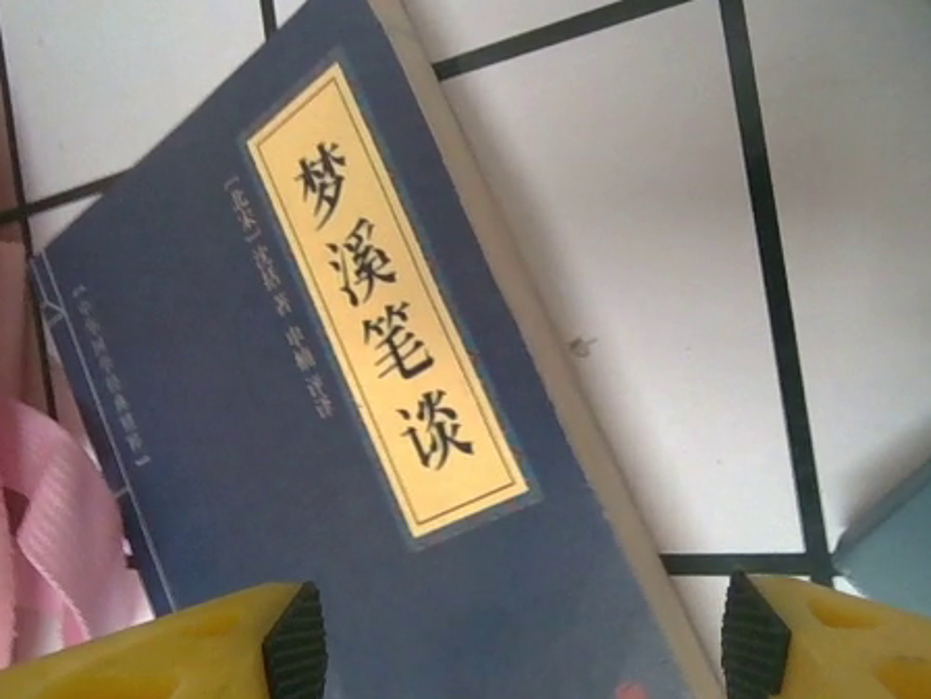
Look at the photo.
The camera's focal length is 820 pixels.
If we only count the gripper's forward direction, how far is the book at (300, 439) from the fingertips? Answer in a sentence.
To be level with the book, the gripper must still advance 3.0 inches.
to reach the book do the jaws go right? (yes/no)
no
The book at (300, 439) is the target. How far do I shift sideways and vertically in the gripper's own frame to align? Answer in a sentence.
The in-plane displacement from the gripper axis to the book at (300, 439) amounts to 1.8 inches to the left and 1.1 inches down.
